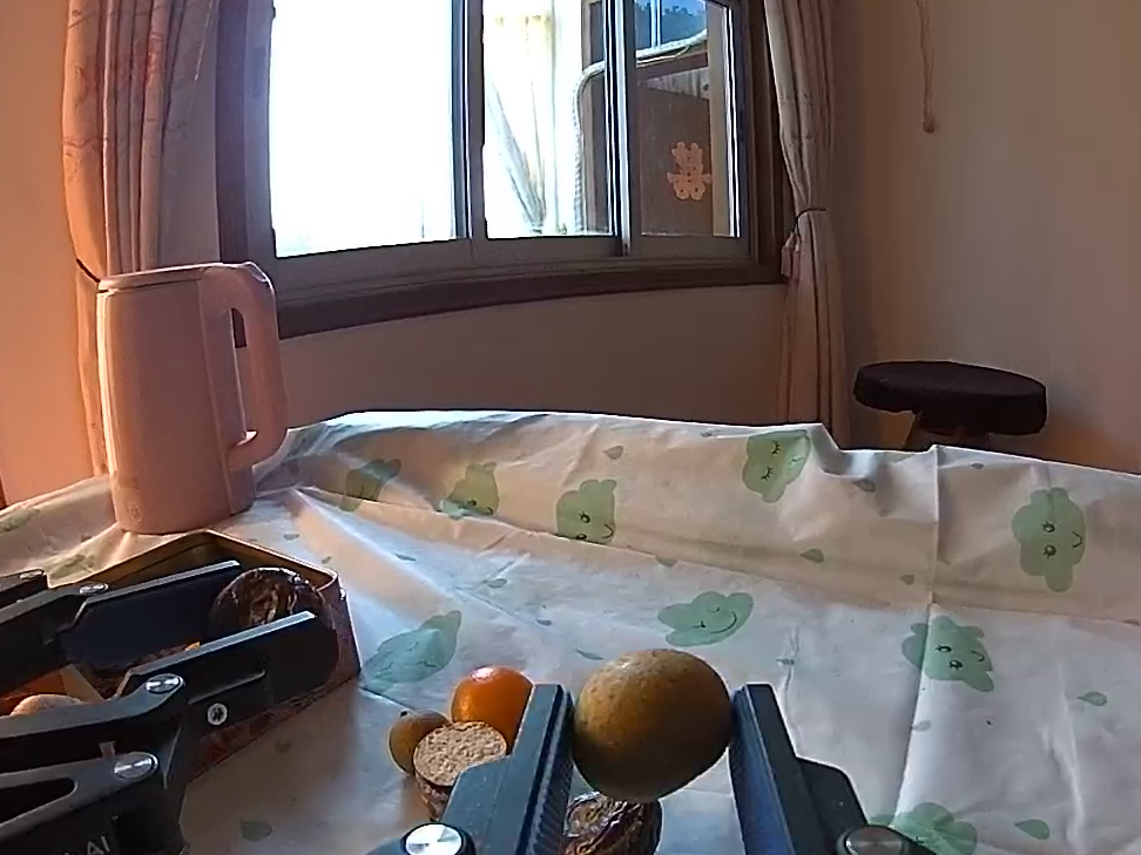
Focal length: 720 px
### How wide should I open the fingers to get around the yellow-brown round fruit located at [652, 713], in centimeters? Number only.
2.4

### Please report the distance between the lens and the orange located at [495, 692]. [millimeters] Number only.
257

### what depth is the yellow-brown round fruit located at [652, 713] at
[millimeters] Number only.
106

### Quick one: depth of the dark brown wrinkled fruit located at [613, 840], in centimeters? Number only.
19.1

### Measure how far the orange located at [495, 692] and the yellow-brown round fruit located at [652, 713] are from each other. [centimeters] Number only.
16.5

